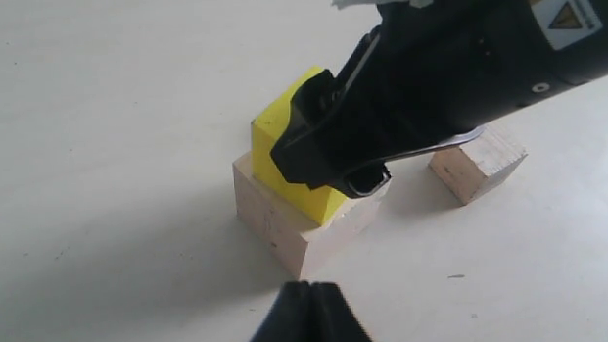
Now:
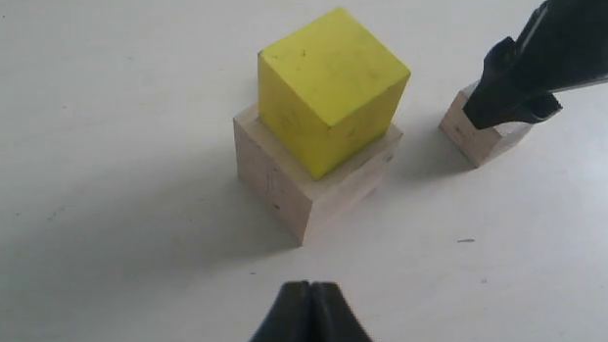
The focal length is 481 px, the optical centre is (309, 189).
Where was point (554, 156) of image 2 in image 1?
[539, 193]
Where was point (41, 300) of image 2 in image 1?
[47, 338]
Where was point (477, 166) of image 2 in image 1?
[465, 203]
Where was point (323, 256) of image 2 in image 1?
hidden
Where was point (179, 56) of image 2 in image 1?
[182, 100]
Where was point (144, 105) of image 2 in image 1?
[148, 147]
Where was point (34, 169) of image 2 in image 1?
[43, 210]
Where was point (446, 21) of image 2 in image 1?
hidden
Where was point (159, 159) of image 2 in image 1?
[161, 199]
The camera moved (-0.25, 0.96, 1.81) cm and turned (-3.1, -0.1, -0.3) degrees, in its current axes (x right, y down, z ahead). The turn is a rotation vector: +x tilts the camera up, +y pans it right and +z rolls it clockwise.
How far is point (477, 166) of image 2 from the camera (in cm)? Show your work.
Match in image 1: (465, 203)
Lens distortion: small
Without the rotation = (465, 203) rotated by (3.1, 0.1, 0.3) degrees = (466, 178)
Disparity in y = 178 - 166 = 12 px
Pixels from centre = 178 - 189 = -11 px
Depth = (focal length * move down - pixels from centre * move ahead) / disparity = (481 * 0.96 - (-11) * 1.81) / 12 = (461.76 - (-19.91)) / 12 = 481.67 / 12 = 40.1 cm
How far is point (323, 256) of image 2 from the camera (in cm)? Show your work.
Match in image 1: hidden, so can't triangulate
Estimated depth ≈ 35.3 cm
